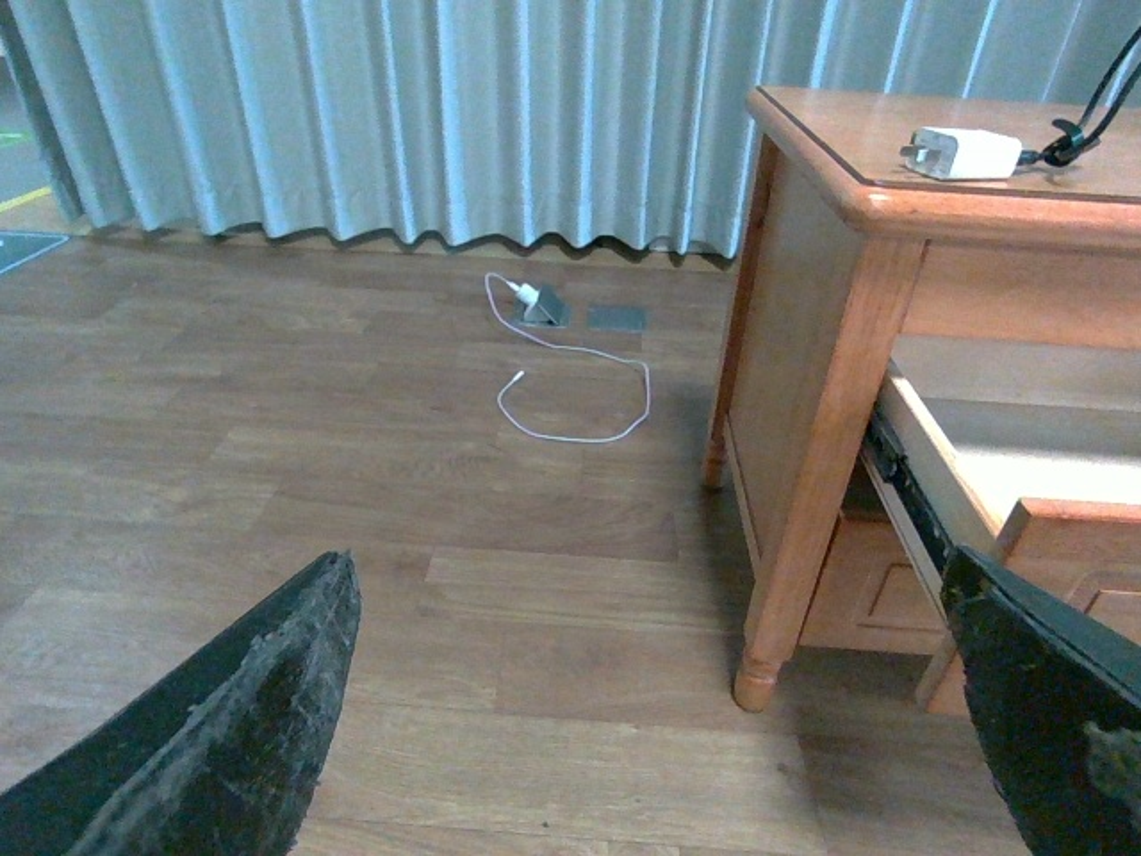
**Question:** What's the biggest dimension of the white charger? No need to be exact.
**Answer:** 0.06 m.

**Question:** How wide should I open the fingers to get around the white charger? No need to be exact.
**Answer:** 0.03 m.

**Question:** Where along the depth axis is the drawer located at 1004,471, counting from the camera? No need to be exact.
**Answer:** 0.51 m.

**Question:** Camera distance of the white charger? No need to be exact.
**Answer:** 0.39 m.

